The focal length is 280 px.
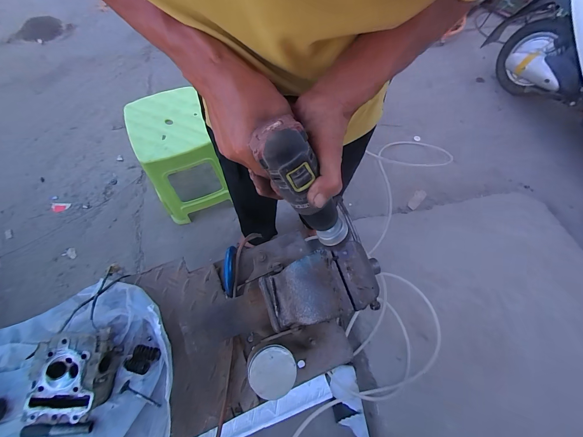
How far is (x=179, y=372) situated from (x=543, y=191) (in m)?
1.786

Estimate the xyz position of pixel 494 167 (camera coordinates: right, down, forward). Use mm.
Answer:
(1063, -266, 1446)

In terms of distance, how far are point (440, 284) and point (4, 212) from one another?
1.830 metres

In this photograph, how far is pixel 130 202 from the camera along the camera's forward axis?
1.290m

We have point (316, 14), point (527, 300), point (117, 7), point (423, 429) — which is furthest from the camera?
point (527, 300)

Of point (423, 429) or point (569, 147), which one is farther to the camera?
point (569, 147)

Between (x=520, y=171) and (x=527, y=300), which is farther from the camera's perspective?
(x=520, y=171)

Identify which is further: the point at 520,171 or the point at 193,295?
the point at 520,171

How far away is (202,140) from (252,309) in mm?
708

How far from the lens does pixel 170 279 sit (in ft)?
1.801

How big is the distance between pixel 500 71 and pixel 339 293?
6.220 feet

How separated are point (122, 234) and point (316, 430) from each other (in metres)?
1.070

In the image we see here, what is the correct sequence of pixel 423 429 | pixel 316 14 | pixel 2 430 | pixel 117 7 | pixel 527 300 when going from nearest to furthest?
1. pixel 316 14
2. pixel 117 7
3. pixel 2 430
4. pixel 423 429
5. pixel 527 300

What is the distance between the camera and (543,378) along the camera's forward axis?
3.163 ft

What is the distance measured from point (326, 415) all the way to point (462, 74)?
190.4 cm

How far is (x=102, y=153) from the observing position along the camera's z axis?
137.4 centimetres

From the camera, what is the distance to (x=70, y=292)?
108.0 cm

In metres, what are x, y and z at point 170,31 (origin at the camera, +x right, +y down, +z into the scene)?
(-0.120, -0.185, 0.269)

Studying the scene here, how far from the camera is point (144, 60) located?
1.617 metres

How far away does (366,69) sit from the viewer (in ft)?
0.940

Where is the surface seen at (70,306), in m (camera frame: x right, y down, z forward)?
(-0.388, 0.153, 0.485)

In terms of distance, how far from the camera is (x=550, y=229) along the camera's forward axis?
129.8 centimetres

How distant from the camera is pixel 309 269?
0.401 meters
